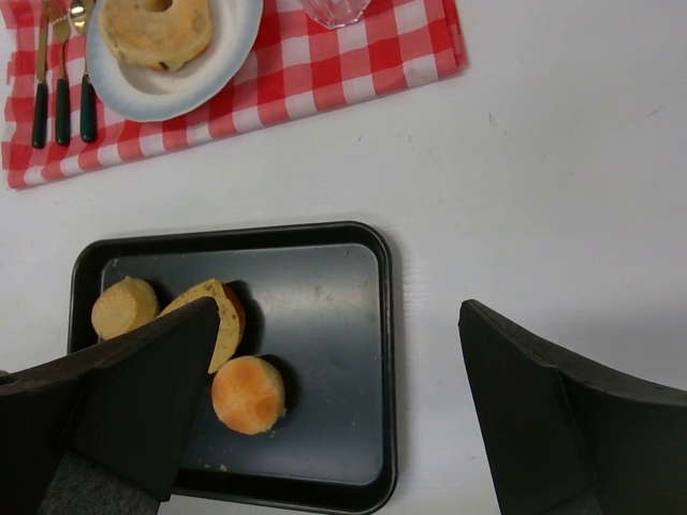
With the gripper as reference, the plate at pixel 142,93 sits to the left.
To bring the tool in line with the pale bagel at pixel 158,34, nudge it left.
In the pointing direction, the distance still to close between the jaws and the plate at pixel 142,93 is 318 millimetres.
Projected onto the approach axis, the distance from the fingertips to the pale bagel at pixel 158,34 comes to 345 millimetres.
